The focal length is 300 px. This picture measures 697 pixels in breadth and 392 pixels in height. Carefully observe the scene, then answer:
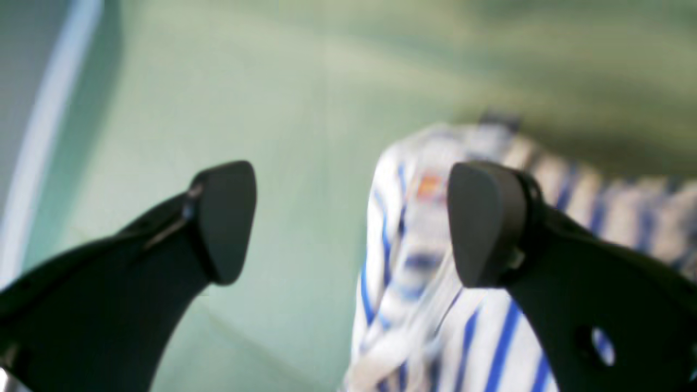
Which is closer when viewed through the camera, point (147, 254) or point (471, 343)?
point (147, 254)

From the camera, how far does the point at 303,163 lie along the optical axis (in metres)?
0.23

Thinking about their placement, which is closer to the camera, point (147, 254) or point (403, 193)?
point (147, 254)

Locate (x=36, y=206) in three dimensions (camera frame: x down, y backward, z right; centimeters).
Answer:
(0.8, -31.3, -34.3)

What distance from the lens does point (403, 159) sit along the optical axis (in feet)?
0.65

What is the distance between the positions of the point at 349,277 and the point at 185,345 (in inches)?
6.13

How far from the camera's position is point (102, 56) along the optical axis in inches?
11.82

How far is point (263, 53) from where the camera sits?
241mm

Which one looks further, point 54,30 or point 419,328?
point 54,30

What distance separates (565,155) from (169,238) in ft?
0.64

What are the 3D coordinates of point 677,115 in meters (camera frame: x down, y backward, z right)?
(-0.044, -0.152, 0.169)

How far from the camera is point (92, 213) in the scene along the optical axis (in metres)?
0.29

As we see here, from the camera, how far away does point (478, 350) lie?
0.552 ft

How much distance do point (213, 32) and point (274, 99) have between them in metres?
0.09

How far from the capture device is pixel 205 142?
0.26m

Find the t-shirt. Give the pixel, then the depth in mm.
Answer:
(391,255), 198 mm

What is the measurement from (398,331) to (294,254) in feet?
0.30

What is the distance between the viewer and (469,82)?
18.7 cm
